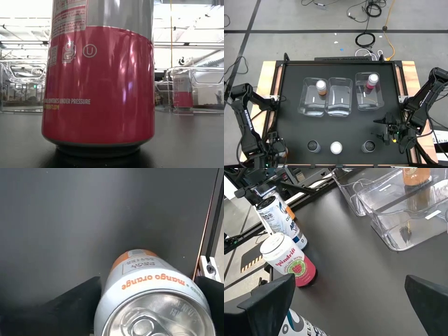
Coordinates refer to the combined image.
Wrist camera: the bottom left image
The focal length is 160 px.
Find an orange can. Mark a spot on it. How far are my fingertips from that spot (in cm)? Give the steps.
Where the fingertips would meet: at (148, 284), depth: about 11.0 cm
Orange can: at (150, 299), depth: about 7.1 cm
Ahead = object depth - fingertip depth = 7.1 - 11.0 = -3.9 cm
Right of the fingertips: about -0.3 cm
Down from the fingertips: about 0.0 cm
Straight-line distance = sqrt(ahead^2 + right^2 + down^2) = sqrt((-3.9)^2 + (-0.3)^2 + 0.0^2) = 3.9 cm
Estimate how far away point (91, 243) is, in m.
0.182
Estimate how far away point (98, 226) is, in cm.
17.9
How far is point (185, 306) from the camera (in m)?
0.072
